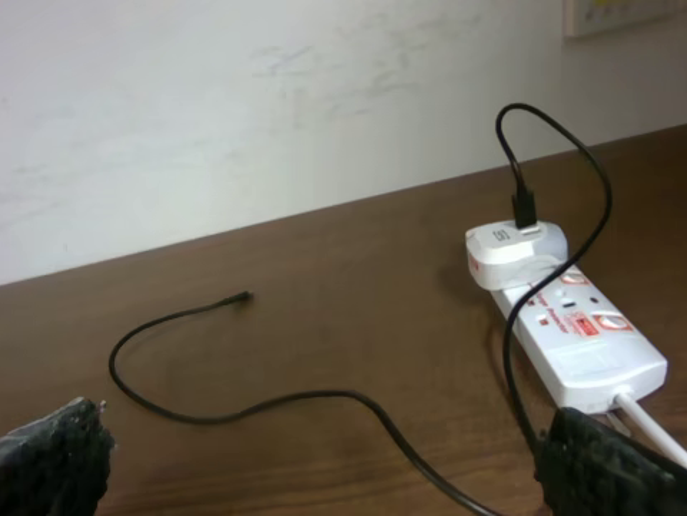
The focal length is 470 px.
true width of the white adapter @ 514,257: 7.0cm
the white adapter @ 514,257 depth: 34.0cm
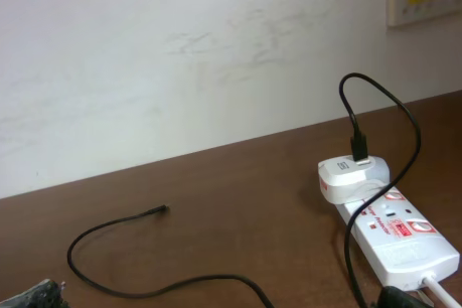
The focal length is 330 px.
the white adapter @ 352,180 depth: 34.0cm
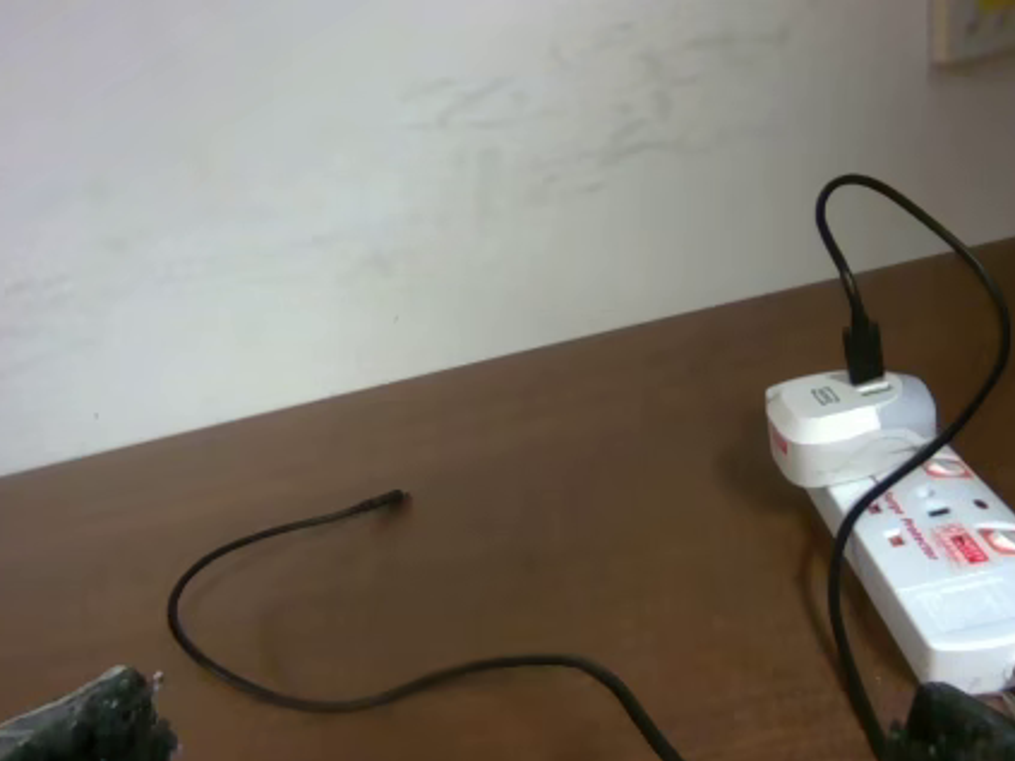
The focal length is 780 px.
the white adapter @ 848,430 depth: 34.1cm
